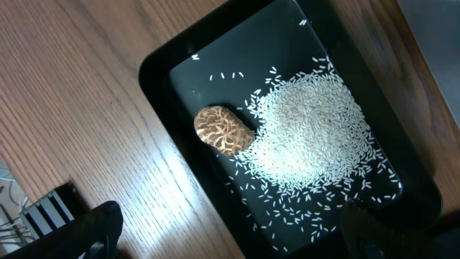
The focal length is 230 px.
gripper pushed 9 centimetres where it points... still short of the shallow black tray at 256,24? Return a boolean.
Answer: true
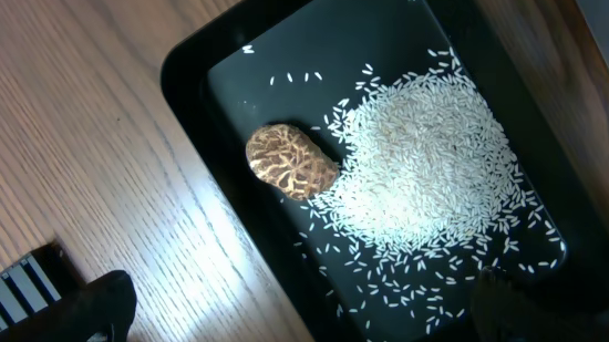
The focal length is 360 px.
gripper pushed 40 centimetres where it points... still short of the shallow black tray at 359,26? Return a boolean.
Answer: false
